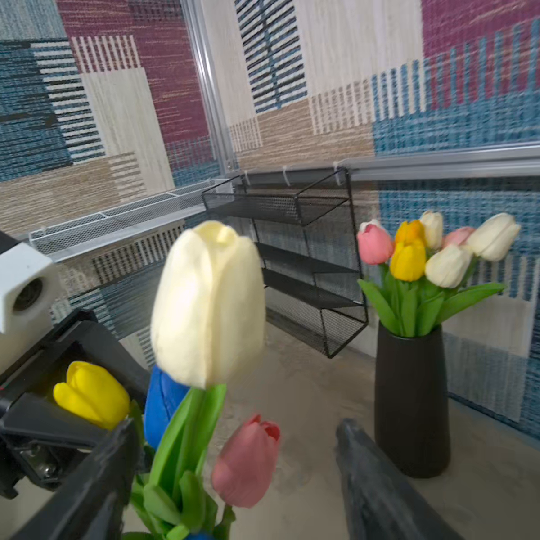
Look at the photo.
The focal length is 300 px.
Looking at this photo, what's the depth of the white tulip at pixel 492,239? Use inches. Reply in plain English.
Along the camera's viewing axis, the white tulip at pixel 492,239 is 11.3 inches out.
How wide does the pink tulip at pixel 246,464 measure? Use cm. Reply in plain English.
The real-world width of the pink tulip at pixel 246,464 is close to 3.0 centimetres.
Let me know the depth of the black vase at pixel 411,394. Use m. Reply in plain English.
The camera is separated from the black vase at pixel 411,394 by 0.384 metres.
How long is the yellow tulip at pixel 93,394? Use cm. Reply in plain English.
Measured along its longest side, the yellow tulip at pixel 93,394 is about 4.0 centimetres.
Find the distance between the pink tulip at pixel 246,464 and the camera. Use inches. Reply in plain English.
The pink tulip at pixel 246,464 sits 6.2 inches from the camera.
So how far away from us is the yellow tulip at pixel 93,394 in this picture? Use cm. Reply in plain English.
In camera coordinates, the yellow tulip at pixel 93,394 has a depth of 17.3 centimetres.
